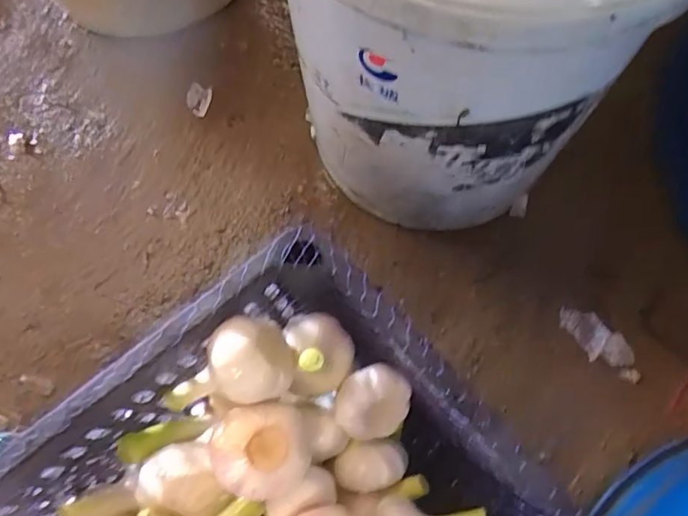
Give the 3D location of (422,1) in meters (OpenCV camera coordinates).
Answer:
(0.039, -0.128, 0.282)

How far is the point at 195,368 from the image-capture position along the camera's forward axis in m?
0.397

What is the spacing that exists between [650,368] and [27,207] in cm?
68.0

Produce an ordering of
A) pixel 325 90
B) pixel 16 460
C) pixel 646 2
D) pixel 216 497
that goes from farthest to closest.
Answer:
pixel 325 90, pixel 216 497, pixel 16 460, pixel 646 2

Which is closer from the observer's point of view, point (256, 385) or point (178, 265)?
point (256, 385)

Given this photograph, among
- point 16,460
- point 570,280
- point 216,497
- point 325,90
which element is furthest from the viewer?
point 570,280

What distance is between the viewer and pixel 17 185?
646mm

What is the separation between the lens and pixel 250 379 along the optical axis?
0.353 m

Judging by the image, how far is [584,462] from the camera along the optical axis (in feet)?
1.714

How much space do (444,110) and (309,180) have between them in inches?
10.63

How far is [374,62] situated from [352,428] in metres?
0.248

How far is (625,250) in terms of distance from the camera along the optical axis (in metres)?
0.571

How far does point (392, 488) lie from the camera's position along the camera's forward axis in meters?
0.416

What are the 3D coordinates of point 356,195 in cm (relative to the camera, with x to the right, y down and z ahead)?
(1.4, -6.5, 59.5)

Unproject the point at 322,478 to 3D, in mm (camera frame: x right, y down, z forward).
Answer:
(-14, 151, 385)

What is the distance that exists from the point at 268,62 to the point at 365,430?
1.519ft

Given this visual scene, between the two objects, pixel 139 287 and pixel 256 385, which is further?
pixel 139 287

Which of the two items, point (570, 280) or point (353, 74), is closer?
point (353, 74)

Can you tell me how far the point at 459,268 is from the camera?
587mm

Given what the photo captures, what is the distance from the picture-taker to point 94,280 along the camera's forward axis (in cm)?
60.3

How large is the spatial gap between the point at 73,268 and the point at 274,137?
0.254 metres

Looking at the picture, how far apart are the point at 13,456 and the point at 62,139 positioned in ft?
1.417

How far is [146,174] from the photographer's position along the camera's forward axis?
2.098ft
